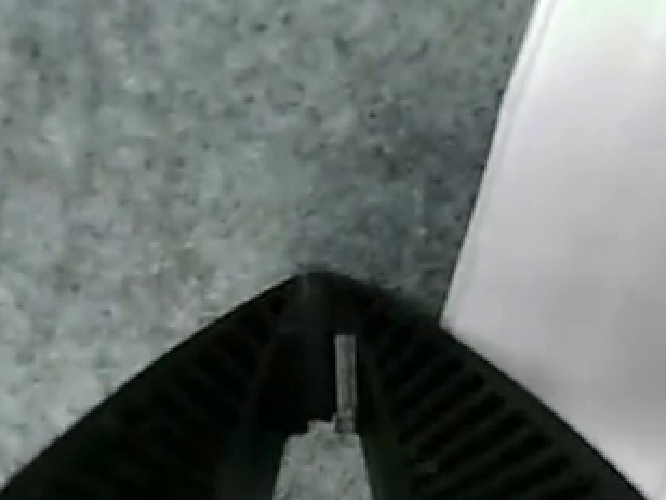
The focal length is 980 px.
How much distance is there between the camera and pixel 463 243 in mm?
121

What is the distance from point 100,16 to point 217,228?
29mm

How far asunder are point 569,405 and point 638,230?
0.084 ft

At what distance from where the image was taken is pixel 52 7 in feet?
0.363

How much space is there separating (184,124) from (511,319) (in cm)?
4.7

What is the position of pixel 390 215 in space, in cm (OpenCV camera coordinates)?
(0.7, -0.4, 12.0)

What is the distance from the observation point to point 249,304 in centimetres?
12.1

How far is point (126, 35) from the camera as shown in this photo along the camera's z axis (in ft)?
0.366

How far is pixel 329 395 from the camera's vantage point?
12.1cm

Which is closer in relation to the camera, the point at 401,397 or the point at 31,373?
the point at 401,397

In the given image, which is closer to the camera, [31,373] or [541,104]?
[541,104]

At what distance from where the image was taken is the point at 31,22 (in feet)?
0.366

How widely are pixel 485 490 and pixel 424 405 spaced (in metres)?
0.014

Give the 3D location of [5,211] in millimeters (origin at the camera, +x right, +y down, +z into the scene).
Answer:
(-40, -5, 122)

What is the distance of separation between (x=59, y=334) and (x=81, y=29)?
0.041 meters

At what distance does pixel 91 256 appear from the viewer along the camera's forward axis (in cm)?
12.5

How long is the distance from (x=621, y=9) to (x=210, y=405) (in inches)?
2.42

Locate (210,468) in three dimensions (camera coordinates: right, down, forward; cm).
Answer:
(-1.1, 2.0, 9.6)

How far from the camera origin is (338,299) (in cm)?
12.1

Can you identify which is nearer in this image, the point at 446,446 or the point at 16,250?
the point at 446,446

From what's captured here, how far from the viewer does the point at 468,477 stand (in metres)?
0.096
